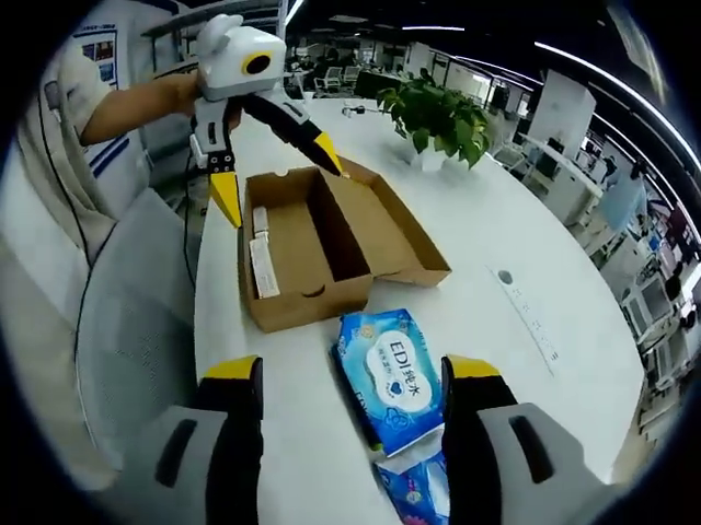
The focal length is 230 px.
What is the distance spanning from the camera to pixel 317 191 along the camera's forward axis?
46.2 centimetres

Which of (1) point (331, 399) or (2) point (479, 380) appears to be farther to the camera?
(1) point (331, 399)

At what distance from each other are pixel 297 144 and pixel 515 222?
25.78 inches

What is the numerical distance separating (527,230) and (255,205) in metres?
0.745

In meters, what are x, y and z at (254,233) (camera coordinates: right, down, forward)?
(-0.176, -0.045, 0.392)

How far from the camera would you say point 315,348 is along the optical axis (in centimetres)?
30.0

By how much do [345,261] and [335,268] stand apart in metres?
0.034

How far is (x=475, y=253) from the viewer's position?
0.455 metres

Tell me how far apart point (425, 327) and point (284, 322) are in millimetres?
211

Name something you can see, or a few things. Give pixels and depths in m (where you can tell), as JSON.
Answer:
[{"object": "blue wet-wipe pack", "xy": [397, 376], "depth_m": 0.243}, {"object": "smaller blue tissue pack", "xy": [423, 486]}, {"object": "grey chair", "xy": [127, 328]}, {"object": "brown cardboard shoe box", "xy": [287, 307], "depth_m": 0.268}, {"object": "socket strip", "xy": [532, 316], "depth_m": 0.355}, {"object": "potted plant", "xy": [444, 115], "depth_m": 0.501}]

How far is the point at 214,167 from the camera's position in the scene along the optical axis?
14.9 centimetres

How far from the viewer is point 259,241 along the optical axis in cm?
33.3

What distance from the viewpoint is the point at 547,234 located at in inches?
21.99

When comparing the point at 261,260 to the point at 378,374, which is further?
the point at 261,260

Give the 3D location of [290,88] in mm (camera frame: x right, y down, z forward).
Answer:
(-1368, -3838, 4017)

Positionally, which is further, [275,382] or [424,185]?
[424,185]

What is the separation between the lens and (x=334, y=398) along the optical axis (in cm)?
25.6

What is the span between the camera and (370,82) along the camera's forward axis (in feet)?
7.631
